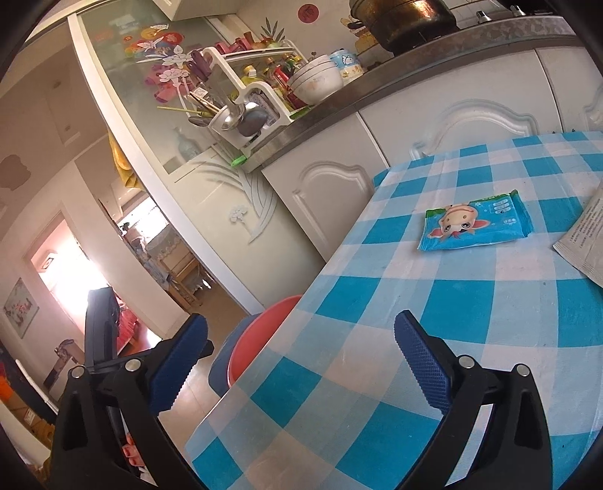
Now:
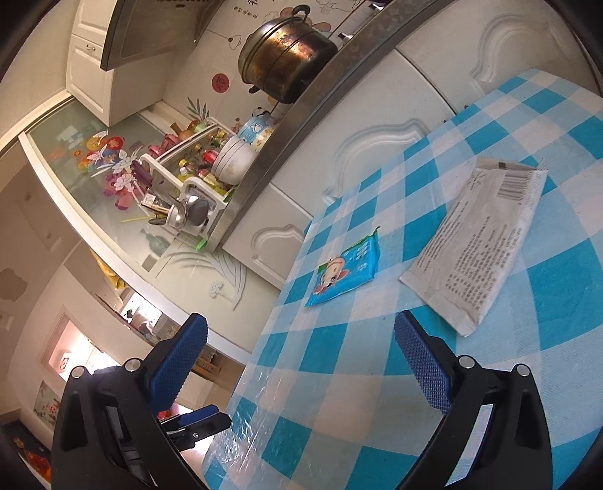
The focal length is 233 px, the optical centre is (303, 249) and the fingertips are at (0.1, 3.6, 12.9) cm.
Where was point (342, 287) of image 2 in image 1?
[485, 237]
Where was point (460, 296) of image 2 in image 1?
out of view
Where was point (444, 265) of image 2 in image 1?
[600, 245]
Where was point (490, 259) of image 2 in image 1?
out of view
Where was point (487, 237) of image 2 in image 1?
out of view
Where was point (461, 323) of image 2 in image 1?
out of view
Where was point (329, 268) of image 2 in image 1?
[452, 213]
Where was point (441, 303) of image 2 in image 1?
[601, 279]
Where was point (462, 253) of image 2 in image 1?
out of view
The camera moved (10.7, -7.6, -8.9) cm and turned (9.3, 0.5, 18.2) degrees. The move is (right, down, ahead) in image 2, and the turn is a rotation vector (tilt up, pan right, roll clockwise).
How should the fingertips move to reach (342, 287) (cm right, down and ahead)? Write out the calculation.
Same point in image 1: (485, 237)
Lens distortion: too large to triangulate
Estimated depth ~ 25.3 cm
Right of the camera ~ 4.4 cm
Down from the camera ~ 4.2 cm
Offset = (right, down, depth) - fingertips = (4.4, 4.2, 25.3) - (0.1, 3.6, 12.9) = (4.3, 0.6, 12.4) cm
Between the fingers? no
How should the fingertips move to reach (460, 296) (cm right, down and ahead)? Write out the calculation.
Same point in image 1: out of view, so can't triangulate
Estimated depth ~ 12.5 cm
Right of the camera ~ 10.4 cm
Down from the camera ~ 3.1 cm
Offset = (right, down, depth) - fingertips = (10.4, 3.1, 12.5) - (0.1, 3.6, 12.9) = (10.3, -0.5, -0.4) cm
Between the fingers? no
